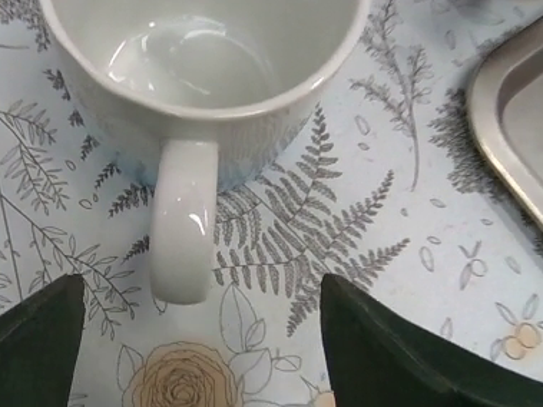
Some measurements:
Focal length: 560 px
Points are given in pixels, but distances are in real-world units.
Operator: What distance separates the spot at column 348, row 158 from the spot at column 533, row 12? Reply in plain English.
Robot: In the real scene, the spot at column 348, row 158 and the spot at column 533, row 12 are separated by 11.5 cm, point to point.
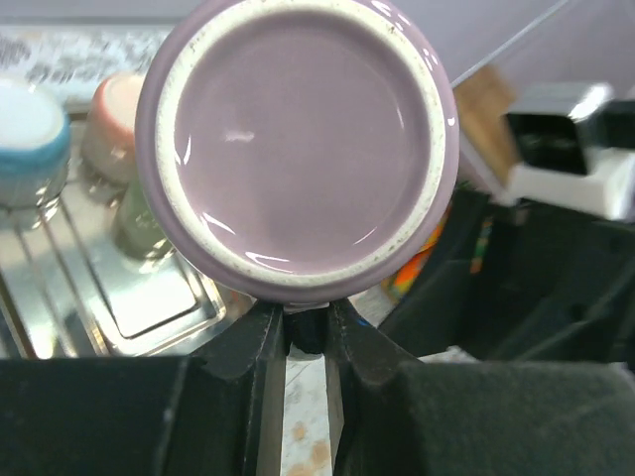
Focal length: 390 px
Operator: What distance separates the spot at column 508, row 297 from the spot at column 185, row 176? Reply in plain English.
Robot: In the real scene, the spot at column 508, row 297 and the spot at column 185, row 176 are separated by 19.0 cm, point to point.
